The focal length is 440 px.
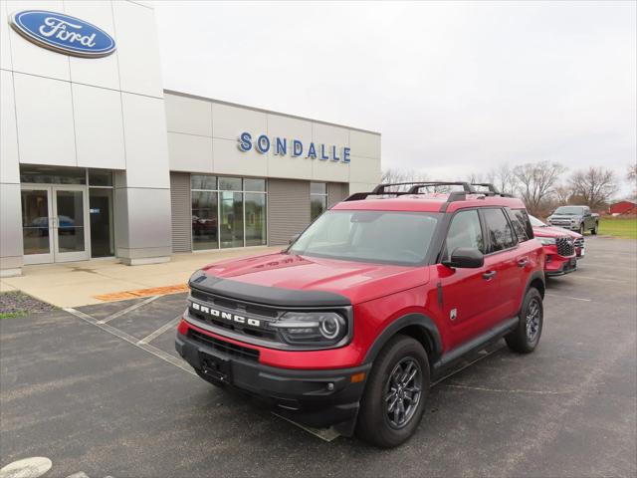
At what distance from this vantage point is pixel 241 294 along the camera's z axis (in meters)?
3.15

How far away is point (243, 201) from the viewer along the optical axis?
18.4 meters

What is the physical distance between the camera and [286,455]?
10.4ft

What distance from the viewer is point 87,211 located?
45.8 feet

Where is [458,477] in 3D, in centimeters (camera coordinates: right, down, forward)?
(93, 158, 294)

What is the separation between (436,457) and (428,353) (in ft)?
2.64

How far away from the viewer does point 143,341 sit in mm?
5883

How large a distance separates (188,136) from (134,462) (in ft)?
46.3

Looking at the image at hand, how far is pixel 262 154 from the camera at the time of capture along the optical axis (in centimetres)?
1809

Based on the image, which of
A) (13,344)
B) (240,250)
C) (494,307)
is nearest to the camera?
(494,307)

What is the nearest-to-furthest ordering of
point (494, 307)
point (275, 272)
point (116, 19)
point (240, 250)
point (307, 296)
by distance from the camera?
point (307, 296) → point (275, 272) → point (494, 307) → point (116, 19) → point (240, 250)

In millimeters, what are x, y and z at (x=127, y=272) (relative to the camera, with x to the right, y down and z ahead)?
(-5162, 903, 12031)

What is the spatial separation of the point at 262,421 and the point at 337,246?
1736mm

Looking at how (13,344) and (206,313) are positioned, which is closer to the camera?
(206,313)

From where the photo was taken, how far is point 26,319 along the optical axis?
6.91m

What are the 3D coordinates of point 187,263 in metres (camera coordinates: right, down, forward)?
(-4.13, 0.77, 14.02)

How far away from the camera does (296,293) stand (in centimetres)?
297

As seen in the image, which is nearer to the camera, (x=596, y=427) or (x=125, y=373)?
(x=596, y=427)

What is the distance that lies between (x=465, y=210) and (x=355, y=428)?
2.38 m

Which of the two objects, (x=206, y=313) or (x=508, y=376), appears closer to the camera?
(x=206, y=313)

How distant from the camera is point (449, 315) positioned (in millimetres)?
3777

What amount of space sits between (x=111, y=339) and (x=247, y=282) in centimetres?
362

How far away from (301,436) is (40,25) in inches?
504
